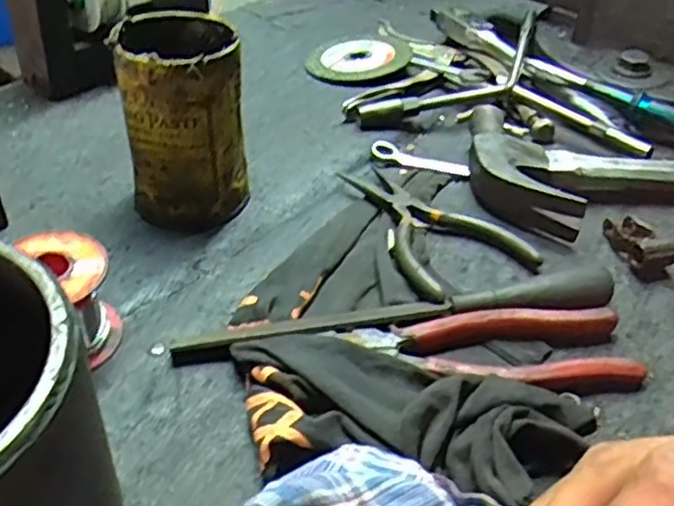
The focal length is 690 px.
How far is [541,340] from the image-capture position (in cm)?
38.5

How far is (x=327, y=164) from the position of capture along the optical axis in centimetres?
52.0

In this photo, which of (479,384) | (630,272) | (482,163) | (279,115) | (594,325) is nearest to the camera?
(479,384)

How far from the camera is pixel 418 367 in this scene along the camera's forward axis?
0.35 metres

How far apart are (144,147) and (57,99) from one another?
204 mm

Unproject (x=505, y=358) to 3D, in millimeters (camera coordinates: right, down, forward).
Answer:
(93, 58, 377)

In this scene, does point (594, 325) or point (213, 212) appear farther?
point (213, 212)

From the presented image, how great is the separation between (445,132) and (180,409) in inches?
13.24

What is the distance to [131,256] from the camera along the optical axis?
1.378 feet

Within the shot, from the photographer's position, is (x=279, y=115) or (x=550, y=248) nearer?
(x=550, y=248)

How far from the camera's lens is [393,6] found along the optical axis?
0.80 metres

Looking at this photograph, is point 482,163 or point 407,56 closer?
point 482,163

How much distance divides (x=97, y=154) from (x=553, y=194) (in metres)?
0.33

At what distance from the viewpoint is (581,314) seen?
0.39 metres

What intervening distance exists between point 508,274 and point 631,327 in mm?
79

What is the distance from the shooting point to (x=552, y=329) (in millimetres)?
385

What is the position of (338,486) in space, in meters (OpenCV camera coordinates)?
(0.001, 0.092, 0.270)

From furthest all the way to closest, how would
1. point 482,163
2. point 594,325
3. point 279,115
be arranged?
point 279,115 > point 482,163 > point 594,325

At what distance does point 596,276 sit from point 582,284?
0.038 feet

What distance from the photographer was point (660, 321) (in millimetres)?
402

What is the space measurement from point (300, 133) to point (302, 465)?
1.033 ft

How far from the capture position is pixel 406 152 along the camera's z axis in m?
0.54

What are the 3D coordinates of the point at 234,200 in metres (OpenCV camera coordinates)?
(-0.067, -0.034, 0.452)
